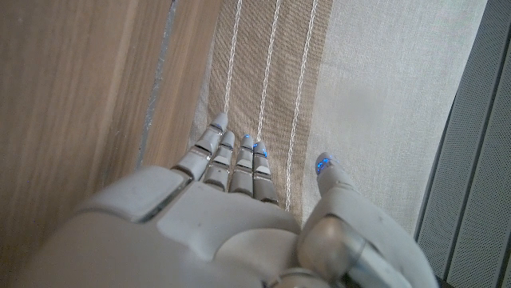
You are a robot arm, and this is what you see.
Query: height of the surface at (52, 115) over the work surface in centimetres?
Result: Its height is 0.0 centimetres.
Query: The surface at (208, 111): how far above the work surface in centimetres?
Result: Its height is 3.1 centimetres.
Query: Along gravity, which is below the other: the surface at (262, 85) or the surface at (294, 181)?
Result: It's the surface at (262, 85).
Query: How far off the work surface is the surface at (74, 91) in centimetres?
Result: It's 0.0 centimetres up.
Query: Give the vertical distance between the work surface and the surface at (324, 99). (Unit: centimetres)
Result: Its height is 36.1 centimetres.
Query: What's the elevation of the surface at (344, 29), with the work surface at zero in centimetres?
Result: Its height is 36.3 centimetres.
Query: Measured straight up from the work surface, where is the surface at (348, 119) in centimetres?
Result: Its height is 45.5 centimetres.
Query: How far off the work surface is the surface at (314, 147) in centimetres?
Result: Its height is 37.1 centimetres.
